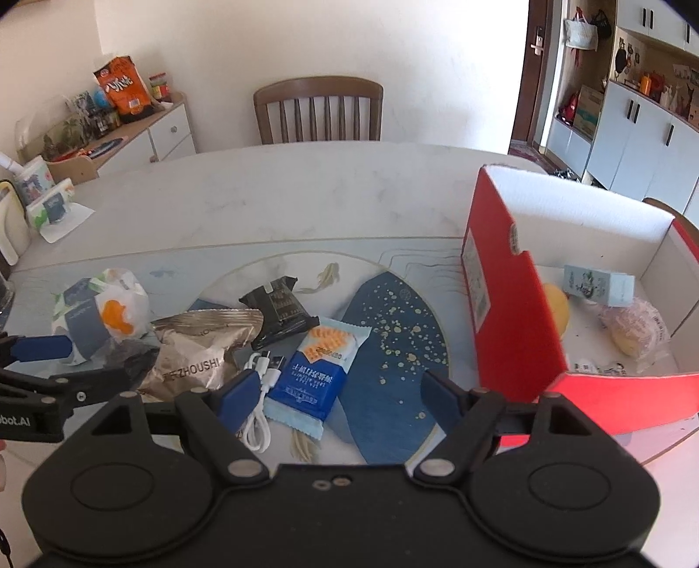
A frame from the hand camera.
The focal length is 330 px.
[request] In this image, is pixel [389, 103] over 1.7 metres away from the camera? Return a boolean.
[reply] false
[request] Verify: pixel [447, 102] has smaller depth from the camera than pixel [316, 330]. Return a boolean.
[reply] false
[request] distance from camera to pixel [329, 518]?
[reply] about 0.044 metres
